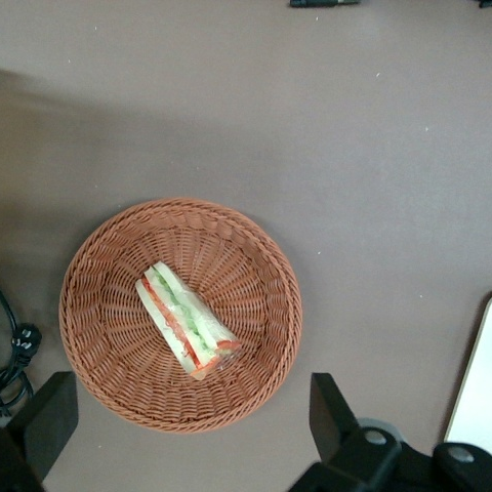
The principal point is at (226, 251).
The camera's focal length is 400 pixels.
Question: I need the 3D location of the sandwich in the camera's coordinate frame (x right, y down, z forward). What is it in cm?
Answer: (-4.4, 7.6, 43.3)

